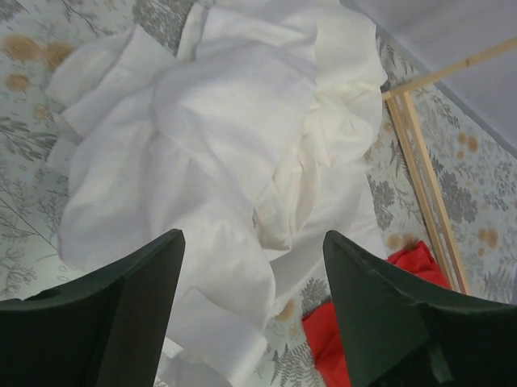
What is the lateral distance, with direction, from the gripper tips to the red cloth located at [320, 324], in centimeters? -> right by 9.7 cm
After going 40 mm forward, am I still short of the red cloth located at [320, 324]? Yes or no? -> yes
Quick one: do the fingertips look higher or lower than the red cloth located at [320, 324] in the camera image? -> higher
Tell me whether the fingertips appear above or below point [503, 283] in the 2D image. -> above
